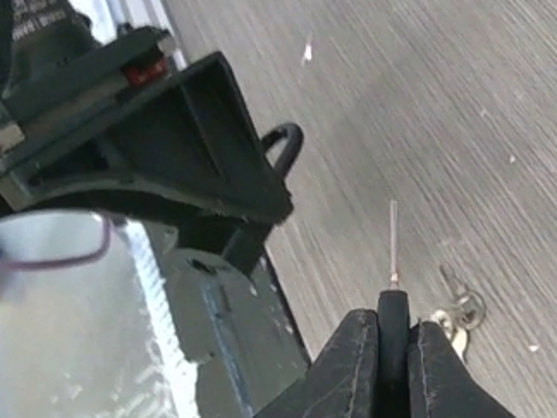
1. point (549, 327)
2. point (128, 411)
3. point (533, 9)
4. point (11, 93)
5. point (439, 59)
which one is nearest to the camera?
point (11, 93)

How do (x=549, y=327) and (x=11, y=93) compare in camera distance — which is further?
(x=549, y=327)

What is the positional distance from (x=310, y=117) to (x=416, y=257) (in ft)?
0.47

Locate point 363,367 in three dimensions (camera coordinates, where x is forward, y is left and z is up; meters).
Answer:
(0.110, -0.013, -0.024)

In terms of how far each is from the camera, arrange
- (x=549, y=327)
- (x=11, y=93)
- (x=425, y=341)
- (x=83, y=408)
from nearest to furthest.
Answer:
(x=425, y=341) < (x=11, y=93) < (x=549, y=327) < (x=83, y=408)

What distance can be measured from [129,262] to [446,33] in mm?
342

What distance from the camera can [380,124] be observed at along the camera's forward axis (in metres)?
0.44

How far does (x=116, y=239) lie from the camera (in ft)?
2.19

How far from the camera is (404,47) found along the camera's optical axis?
44.0 centimetres

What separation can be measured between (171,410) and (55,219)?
0.979 feet

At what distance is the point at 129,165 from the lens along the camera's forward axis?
30.0cm

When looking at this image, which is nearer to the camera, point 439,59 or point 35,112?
point 35,112

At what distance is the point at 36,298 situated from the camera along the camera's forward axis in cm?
77.1

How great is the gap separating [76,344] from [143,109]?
424 millimetres

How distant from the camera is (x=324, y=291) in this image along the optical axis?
0.45 metres

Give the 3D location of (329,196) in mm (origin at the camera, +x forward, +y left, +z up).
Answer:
(465, -33, 7)

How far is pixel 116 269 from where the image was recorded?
2.151ft

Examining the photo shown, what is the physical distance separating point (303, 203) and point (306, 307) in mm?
68

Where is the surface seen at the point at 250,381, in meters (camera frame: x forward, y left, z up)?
(0.485, 0.017, -0.111)

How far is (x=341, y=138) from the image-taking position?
1.540 feet

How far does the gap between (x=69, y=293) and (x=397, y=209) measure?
1.312 ft

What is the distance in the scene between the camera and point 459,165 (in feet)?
1.27

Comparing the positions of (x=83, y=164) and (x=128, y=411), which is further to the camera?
(x=128, y=411)
